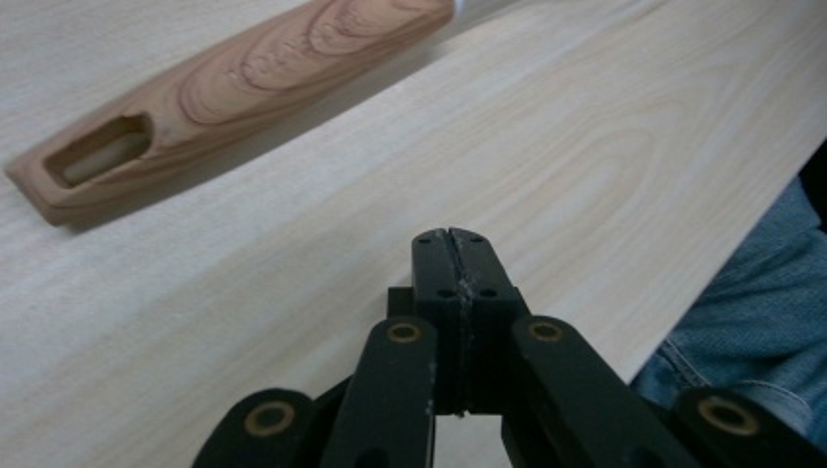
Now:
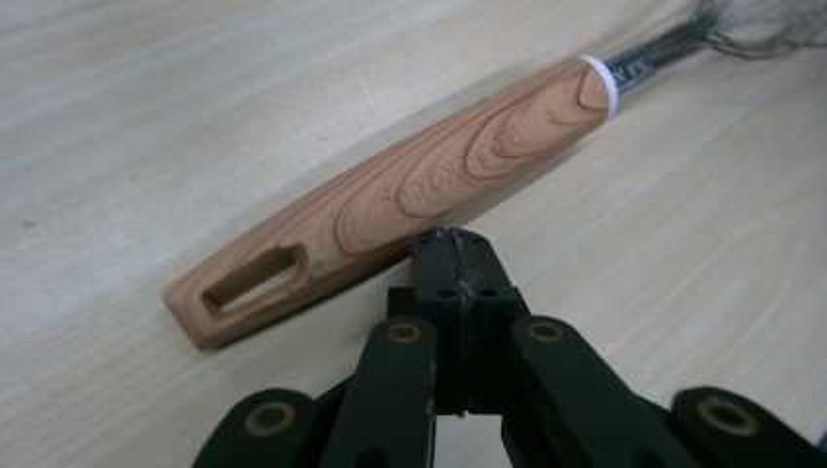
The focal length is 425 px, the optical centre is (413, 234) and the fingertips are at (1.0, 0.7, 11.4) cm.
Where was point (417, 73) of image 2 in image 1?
out of view
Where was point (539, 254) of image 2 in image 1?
[397, 136]
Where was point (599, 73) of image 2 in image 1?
out of view
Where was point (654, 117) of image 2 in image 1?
[514, 25]
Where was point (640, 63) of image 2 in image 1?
out of view
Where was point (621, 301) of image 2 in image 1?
[483, 182]
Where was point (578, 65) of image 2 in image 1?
out of view
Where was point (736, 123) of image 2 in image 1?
[595, 37]
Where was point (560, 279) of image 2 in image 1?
[419, 160]
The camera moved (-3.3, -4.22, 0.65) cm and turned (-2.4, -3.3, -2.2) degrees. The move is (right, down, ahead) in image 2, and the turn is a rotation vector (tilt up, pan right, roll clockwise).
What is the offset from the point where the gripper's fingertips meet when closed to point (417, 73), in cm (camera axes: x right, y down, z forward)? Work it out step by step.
In image 1: out of view, so can't triangulate
Depth by eye: about 12.3 cm
Right of the camera = (x - centre x) * depth / focal length = (417 - 413) * 12.3 / 425 = 0.1 cm
Down from the camera = (y - centre y) * depth / focal length = (73 - 234) * 12.3 / 425 = -4.7 cm
From the fingertips = (right, down, depth) - fingertips = (0.1, -4.7, 12.3) - (1.0, 0.7, 11.4) = (-0.9, -5.4, 0.9) cm
Is that point where the fingertips would close? no
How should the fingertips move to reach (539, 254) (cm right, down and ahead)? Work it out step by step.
In image 1: (397, 136)
Lens distortion: small
Corrected for the turn = (397, 136) rotated by (2.4, 3.3, 2.2) degrees = (426, 117)
Disparity in y = 117 - 254 = -137 px
Pixels from centre = 117 - 234 = -117 px
Depth = (focal length * move down - pixels from centre * move ahead) / disparity = (425 * (-4.22) - (-117) * 0.65) / (-137) = (-1793.5 - (-76.05)) / (-137) = -1717.45 / (-137) = 12.5 cm
Right of the camera = (x - centre x) * depth / focal length = (539 - 413) * 12.5 / 425 = 3.7 cm
Down from the camera = (y - centre y) * depth / focal length = (254 - 234) * 12.5 / 425 = 0.6 cm
From the fingertips = (right, down, depth) - fingertips = (3.7, 0.6, 12.5) - (1.0, 0.7, 11.4) = (2.7, -0.1, 1.1) cm
Is that point where the fingertips would close? maybe
